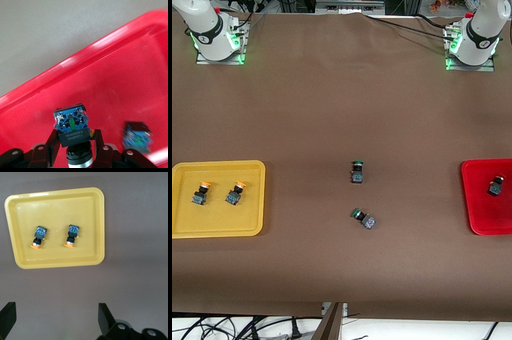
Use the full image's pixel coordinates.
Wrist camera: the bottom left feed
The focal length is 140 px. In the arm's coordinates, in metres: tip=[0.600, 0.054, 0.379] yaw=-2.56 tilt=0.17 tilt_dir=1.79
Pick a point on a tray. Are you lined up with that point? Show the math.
Tray: pixel (20, 257)
Where the gripper would land: (69, 245)
Offset right in the picture ≈ -0.189 m
Offset up in the picture ≈ -0.051 m
Picture right, in the arm's axes = (cos(yaw), sin(yaw)) = (cos(-2.56), sin(-2.56)) = (-0.836, -0.549)
Picture up, in the arm's axes = (-sin(yaw), cos(yaw)) = (0.549, -0.836)
Move = offset right · picture right + offset up · picture up = -0.189 · (-0.836, -0.549) + (-0.051) · (0.549, -0.836) = (0.130, 0.146) m
Target = tip + move = (0.600, 0.054) + (0.130, 0.146) = (0.730, 0.200) m
Distance to move = √(0.130² + 0.146²) = 0.195 m
Lined up (within 0.02 m)? 0.195 ≥ 0.02, so no
